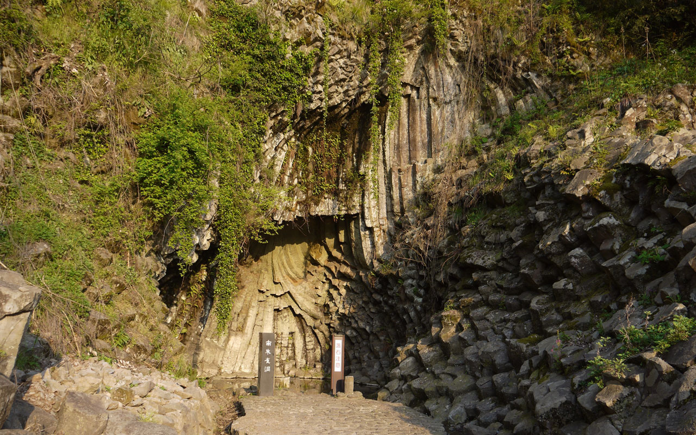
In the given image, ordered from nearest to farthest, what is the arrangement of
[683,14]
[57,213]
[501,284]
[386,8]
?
[57,213] → [501,284] → [683,14] → [386,8]

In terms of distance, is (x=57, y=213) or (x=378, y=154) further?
(x=378, y=154)

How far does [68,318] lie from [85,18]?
226 inches

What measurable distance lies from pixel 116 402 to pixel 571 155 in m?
8.39

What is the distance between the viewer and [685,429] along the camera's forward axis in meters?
3.31

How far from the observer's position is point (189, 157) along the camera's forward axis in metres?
8.69

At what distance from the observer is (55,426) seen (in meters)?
3.76

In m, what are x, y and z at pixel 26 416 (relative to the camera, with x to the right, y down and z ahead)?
(-2.76, 1.70, 3.68)

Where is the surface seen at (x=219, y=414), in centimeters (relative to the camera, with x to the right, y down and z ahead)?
(-238, 366, 797)

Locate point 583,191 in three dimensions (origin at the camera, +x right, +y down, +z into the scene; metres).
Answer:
(4.00, -0.45, 7.28)

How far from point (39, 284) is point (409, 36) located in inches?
461

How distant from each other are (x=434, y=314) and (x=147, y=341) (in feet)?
20.3

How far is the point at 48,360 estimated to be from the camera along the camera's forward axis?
5426mm

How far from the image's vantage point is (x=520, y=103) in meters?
12.0

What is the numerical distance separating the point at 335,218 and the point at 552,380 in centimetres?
957

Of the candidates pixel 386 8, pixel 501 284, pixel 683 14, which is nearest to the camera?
pixel 501 284

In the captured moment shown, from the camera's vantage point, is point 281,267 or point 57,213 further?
point 281,267

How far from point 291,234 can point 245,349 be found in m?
4.15

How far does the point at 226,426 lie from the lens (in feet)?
23.9

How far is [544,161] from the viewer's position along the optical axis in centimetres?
864

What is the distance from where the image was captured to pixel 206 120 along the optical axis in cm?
917

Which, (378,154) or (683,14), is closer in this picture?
(683,14)

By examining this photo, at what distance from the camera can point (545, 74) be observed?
38.4ft
